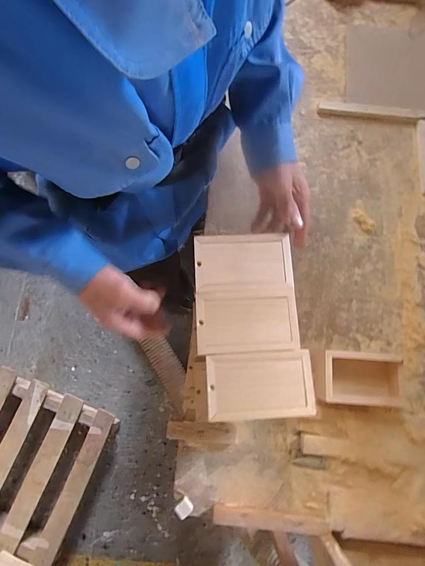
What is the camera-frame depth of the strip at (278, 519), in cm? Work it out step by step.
Opposite edges: (212, 513), (330, 528)
Real span across the view ≈ 17.9 cm
Apparent span = √((330 − 212)² + (528 − 513)²) = 119 px
Focal length ≈ 310 px
Distance from the camera = focal length × real span ÷ apparent span = 310 × 17.9 ÷ 119 = 46.6 cm
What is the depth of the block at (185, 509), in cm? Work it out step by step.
Opposite edges: (191, 501), (177, 516)
Real span across the view ≈ 3.1 cm
Apparent span = √((191 − 177)² + (516 − 501)²) = 21 px
Distance from the camera = focal length × real span ÷ apparent span = 310 × 3.1 ÷ 21 = 45.8 cm
